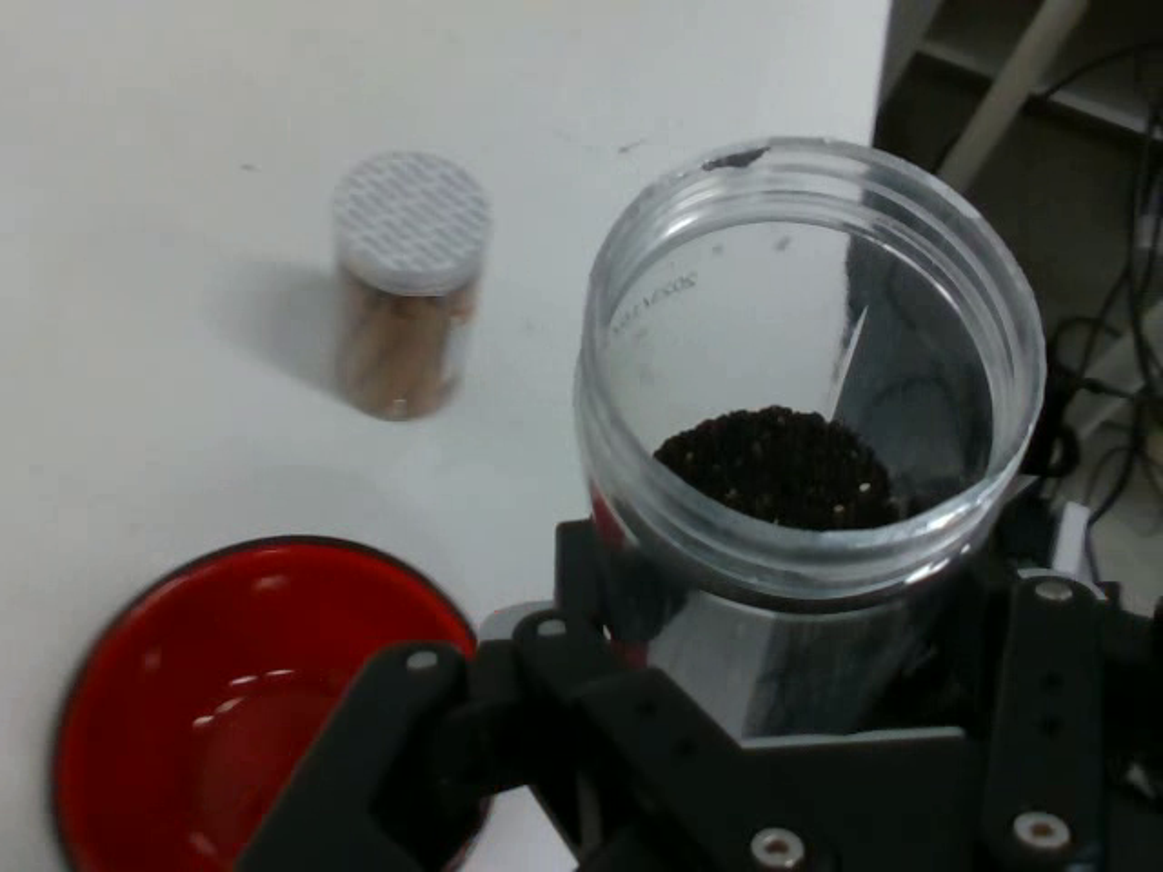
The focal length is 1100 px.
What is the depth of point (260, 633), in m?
0.439
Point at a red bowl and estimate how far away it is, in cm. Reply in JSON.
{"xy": [208, 689], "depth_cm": 43.2}
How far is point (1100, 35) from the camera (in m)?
1.229
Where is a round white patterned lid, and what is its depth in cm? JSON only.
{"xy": [409, 209], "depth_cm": 44.2}
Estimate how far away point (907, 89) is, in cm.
150.1
